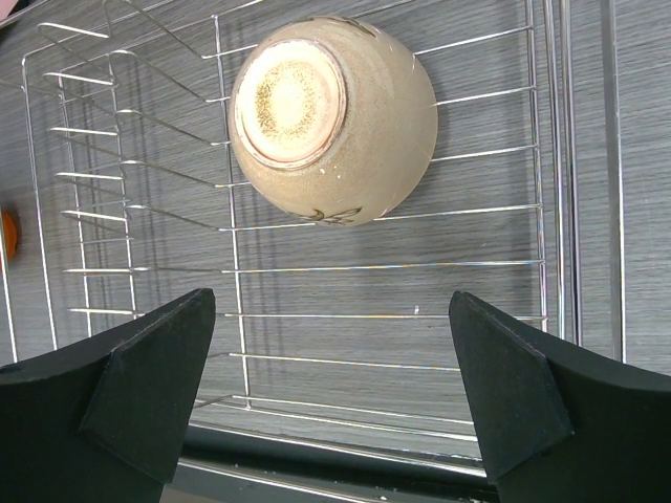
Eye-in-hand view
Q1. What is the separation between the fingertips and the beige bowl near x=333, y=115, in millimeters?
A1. 83

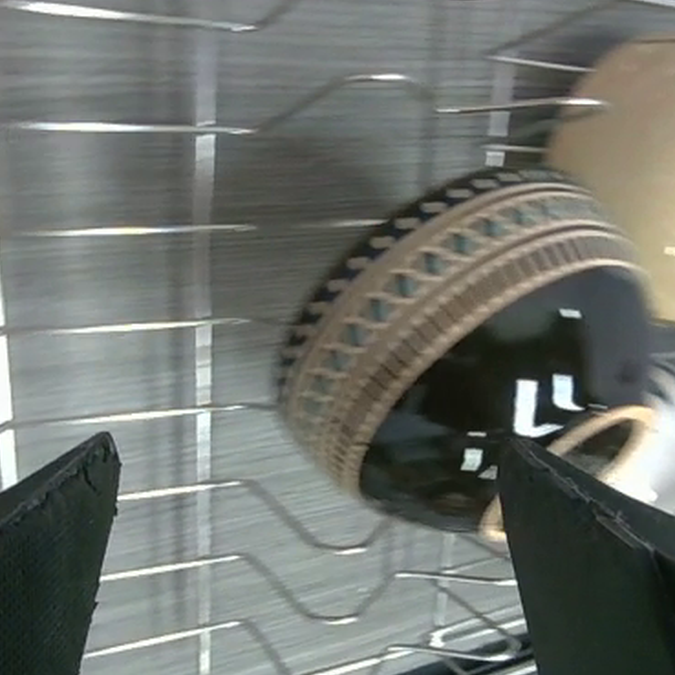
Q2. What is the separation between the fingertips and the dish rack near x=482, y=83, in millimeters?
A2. 192

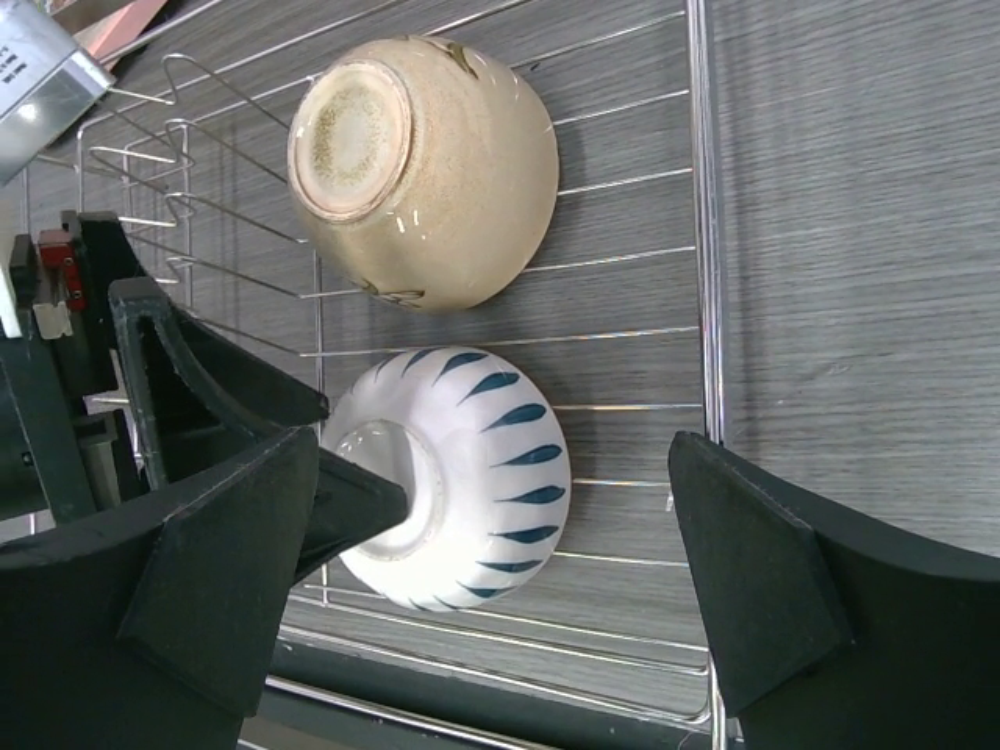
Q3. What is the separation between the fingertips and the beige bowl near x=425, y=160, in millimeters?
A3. 113

